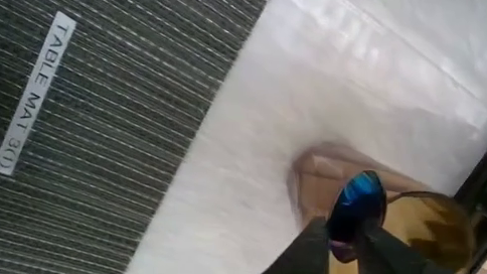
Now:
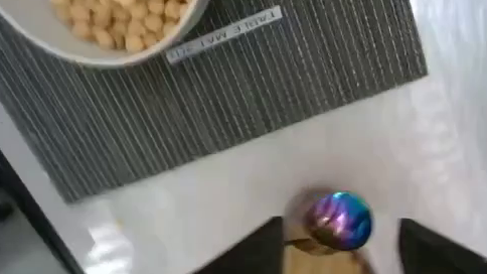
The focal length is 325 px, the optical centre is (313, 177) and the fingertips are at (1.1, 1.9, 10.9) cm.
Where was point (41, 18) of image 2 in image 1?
out of view
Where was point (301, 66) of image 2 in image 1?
[151, 61]
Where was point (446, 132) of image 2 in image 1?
[347, 18]
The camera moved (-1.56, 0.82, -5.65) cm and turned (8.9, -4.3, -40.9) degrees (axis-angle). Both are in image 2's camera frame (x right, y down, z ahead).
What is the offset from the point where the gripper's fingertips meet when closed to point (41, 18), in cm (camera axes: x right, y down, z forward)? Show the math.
Match in image 1: out of view, so can't triangulate
Depth by eye ~ 22.2 cm
Right of the camera ~ -18.8 cm
Down from the camera ~ -11.0 cm
From the fingertips = (right, down, depth) - fingertips = (-18.8, -11.0, 22.2) - (1.1, 1.9, 10.9) = (-19.9, -12.9, 11.3) cm
If I closed now, would that point be between the fingertips? no
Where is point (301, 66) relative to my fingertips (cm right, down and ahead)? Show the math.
Match in image 1: (151, 61)
Lens distortion: small
With the camera's turn undone = (151, 61) rotated by (-8.9, 4.3, 40.9) degrees = (275, 51)
Parallax in x = 275 - 301 = -26 px
Pixels from centre = 275 - 313 = -38 px
Depth = (focal length * move right - pixels from centre * move ahead) / parallax = (325 * (-1.56) - (-38) * (-5.65)) / (-26) = (-507 - 214.7) / (-26) = -721.7 / (-26) = 27.8 cm
Right of the camera = (x - centre x) * depth / focal length = (301 - 313) * 27.8 / 325 = -1.0 cm
Down from the camera = (y - centre y) * depth / focal length = (66 - 177) * 27.8 / 325 = -9.5 cm
From the fingertips = (right, down, depth) - fingertips = (-1.0, -9.5, 27.8) - (1.1, 1.9, 10.9) = (-2.1, -11.4, 16.9) cm
If I closed now, would that point be between the fingertips? no
